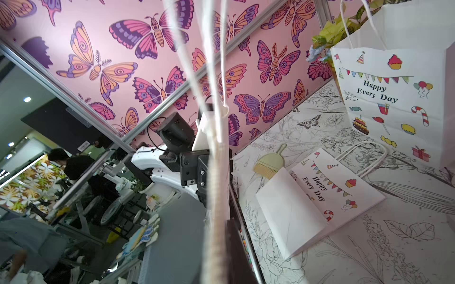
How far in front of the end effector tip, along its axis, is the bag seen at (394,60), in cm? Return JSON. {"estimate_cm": 24.6}
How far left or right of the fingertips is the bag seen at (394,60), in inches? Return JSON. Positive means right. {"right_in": 11.6}
